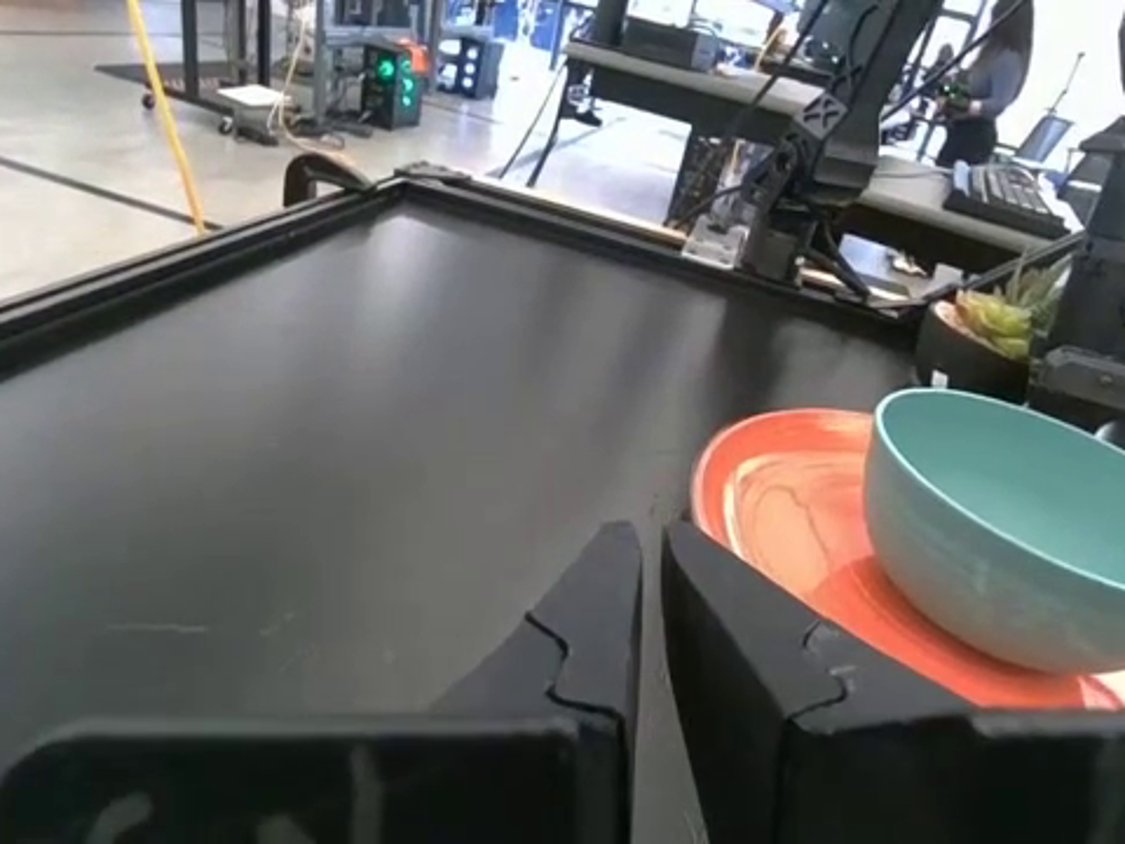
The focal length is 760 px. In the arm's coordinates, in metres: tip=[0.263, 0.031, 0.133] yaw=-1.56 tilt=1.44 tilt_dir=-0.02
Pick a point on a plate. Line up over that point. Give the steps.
Plate: at (769, 507)
Where the gripper would land: below the picture
Offset right in the picture ~ 0.108 m
Offset up in the picture ~ 0.223 m
Picture right, in the arm's axes = (cos(yaw), sin(yaw)) = (cos(-1.56), sin(-1.56)) = (0.011, -1.000)
Picture up, in the arm's axes = (-sin(yaw), cos(yaw)) = (1.000, 0.011)
Move = offset right * picture right + offset up * picture up = 0.108 * (0.011, -1.000) + 0.223 * (1.000, 0.011) = (0.224, -0.106) m
Target = tip + move = (0.263, 0.031) + (0.224, -0.106) = (0.487, -0.075) m
Distance to move = sqrt(0.224**2 + (-0.106)**2) = 0.248 m
Lined up before moving (within 0.02 m)? 0.248 >= 0.02, so no
